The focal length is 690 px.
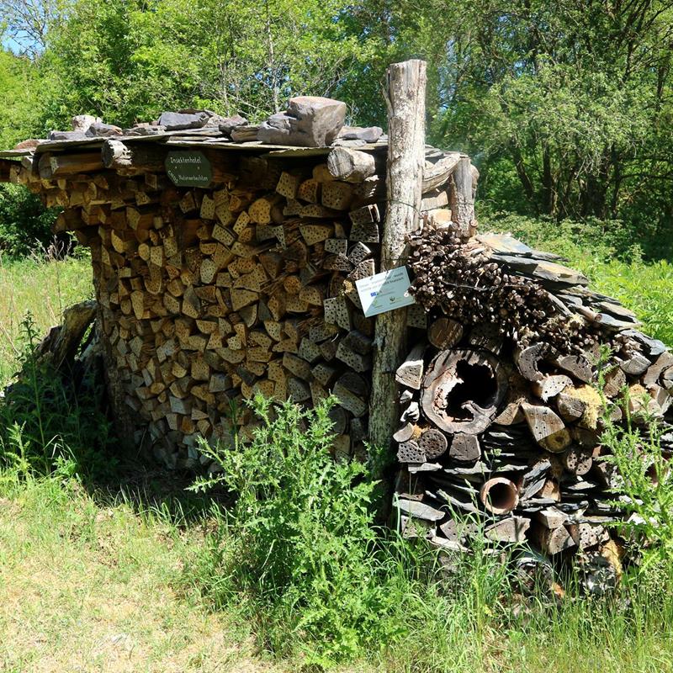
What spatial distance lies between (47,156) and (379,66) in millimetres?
13797

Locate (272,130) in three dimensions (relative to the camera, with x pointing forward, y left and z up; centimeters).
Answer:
(361, 34, 108)

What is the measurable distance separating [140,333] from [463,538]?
10.3 ft

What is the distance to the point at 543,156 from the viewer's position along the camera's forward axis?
13289mm

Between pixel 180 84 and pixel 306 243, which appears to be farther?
pixel 180 84

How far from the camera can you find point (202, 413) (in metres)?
4.96

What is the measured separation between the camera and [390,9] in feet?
53.8

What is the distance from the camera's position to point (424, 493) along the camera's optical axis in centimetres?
341

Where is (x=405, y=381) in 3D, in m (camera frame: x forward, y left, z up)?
(3.39, -0.34, -0.22)

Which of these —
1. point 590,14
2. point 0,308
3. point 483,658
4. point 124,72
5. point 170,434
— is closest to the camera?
point 483,658

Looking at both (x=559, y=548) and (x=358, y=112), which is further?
(x=358, y=112)

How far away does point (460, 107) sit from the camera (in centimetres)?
1474

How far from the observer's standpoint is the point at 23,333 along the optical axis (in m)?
7.61

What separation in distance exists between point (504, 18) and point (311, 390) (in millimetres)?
12199

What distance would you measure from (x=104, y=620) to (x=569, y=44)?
12.5 m

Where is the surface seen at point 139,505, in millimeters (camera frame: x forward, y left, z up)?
(4734, 1361, -1164)

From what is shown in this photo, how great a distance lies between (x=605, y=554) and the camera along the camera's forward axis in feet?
10.6

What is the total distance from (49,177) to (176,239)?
91 cm

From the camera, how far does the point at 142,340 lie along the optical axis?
17.6 ft

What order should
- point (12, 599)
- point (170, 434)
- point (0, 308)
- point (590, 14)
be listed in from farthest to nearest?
1. point (590, 14)
2. point (0, 308)
3. point (170, 434)
4. point (12, 599)

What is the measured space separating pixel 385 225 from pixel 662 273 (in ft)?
13.0

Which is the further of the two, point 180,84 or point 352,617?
point 180,84

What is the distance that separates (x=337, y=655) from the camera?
311cm
